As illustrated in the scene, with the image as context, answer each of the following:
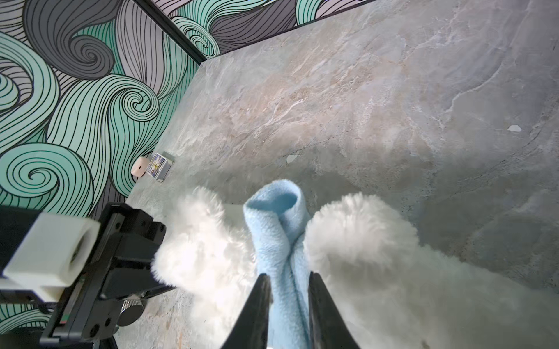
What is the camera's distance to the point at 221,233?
0.149 m

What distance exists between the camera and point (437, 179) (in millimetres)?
202

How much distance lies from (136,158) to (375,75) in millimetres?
741

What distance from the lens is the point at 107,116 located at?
0.590 meters

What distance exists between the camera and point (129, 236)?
17.3cm

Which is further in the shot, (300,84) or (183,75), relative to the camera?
(183,75)

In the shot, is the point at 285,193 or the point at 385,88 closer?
the point at 285,193

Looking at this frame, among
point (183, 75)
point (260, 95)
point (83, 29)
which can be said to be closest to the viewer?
point (260, 95)

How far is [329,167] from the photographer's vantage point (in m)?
0.274

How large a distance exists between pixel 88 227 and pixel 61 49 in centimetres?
68.5

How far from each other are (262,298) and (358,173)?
0.205m

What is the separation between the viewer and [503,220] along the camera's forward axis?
0.165 metres

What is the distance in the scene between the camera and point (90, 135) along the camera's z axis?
56.7 cm

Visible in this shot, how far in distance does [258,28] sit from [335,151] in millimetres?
472

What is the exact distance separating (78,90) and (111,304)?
64.7cm

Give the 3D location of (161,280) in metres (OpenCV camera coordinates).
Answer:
(-0.104, 0.084, 0.162)

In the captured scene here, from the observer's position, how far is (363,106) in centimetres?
28.3

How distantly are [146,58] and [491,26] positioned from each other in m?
0.838

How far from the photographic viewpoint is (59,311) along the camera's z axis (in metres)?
0.143

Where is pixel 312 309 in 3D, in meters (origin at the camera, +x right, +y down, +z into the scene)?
(0.009, 0.049, 0.074)

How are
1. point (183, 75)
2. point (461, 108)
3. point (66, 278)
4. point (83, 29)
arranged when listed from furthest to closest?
point (183, 75)
point (83, 29)
point (461, 108)
point (66, 278)

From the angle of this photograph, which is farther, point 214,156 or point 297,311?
point 214,156

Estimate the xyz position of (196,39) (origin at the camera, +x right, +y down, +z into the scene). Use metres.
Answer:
(-0.325, -0.438, 0.697)
